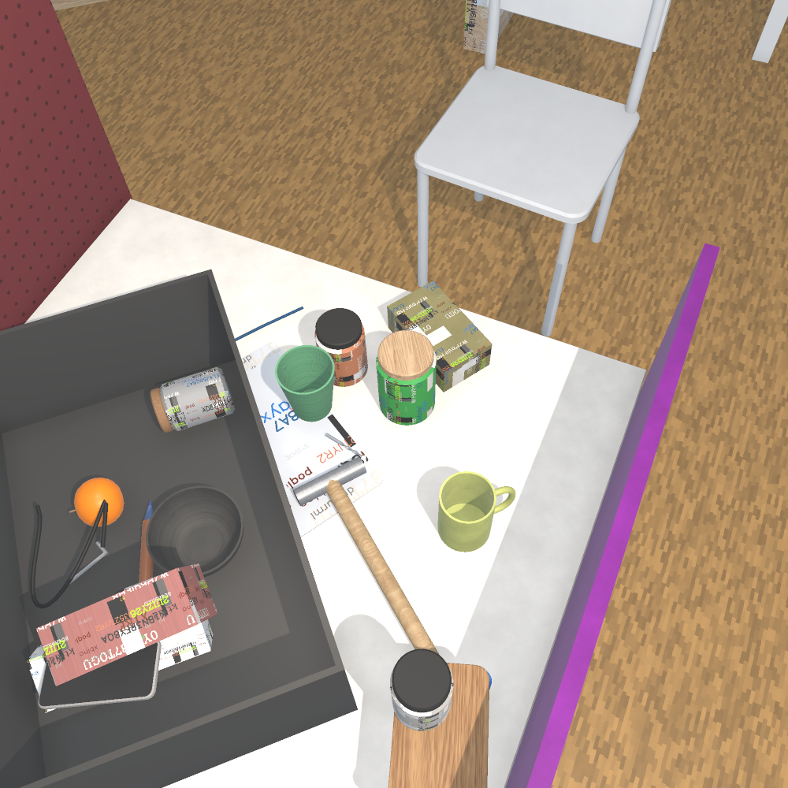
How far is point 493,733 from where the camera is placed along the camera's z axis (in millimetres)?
1021

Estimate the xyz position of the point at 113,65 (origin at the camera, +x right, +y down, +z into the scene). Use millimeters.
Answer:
(-1002, -1177, 2868)

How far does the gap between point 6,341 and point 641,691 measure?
1.397 m

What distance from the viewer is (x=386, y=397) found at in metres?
1.209

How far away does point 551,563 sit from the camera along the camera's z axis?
1.138 m

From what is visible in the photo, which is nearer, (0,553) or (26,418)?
(0,553)

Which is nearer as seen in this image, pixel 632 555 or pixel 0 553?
pixel 0 553

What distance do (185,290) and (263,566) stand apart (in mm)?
414

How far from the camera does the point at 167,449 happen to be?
1.249 meters

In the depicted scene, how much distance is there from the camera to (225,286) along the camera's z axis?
4.670 feet

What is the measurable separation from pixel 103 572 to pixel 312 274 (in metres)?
0.611

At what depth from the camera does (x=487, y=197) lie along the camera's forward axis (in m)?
2.470

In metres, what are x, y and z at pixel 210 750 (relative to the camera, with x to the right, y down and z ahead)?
(-0.213, 0.415, 0.933)

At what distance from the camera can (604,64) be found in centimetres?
279.4

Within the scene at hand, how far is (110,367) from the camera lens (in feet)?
4.064

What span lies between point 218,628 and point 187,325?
1.478 ft
